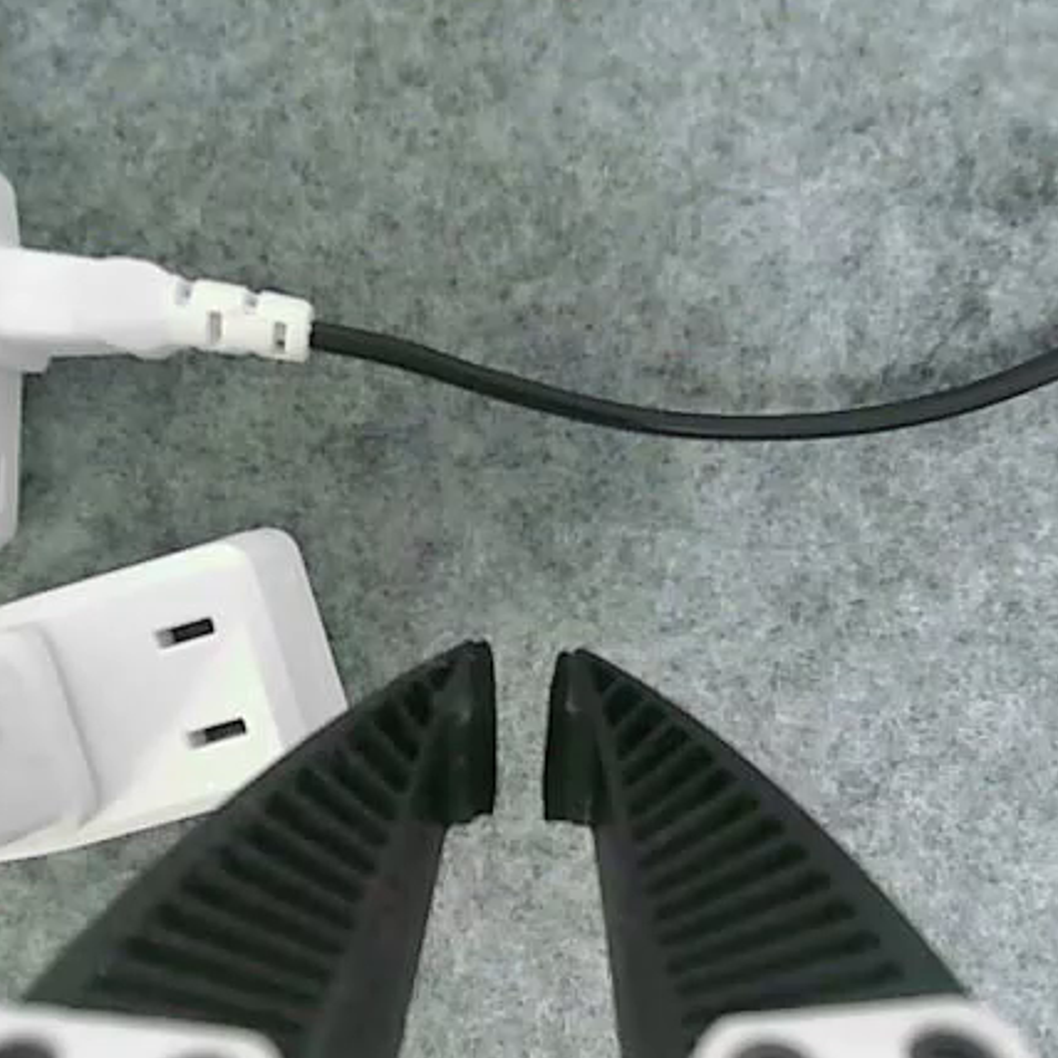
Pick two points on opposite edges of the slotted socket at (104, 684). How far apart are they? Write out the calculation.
True span ≈ 3.0 cm
Endpoints: (74, 582), (148, 829)
Apparent span = √((148 - 74)² + (829 - 582)²) = 258 px
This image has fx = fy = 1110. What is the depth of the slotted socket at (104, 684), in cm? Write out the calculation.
Depth = focal length · true span / apparent span = 1110 · 3.0 / 258 = 12.9 cm
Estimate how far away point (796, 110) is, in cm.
14.9
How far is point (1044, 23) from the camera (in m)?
0.150
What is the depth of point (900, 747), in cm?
15.4
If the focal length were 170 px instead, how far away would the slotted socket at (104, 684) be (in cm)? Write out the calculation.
Depth = focal length · true span / apparent span = 170 · 3.0 / 258 = 2.0 cm
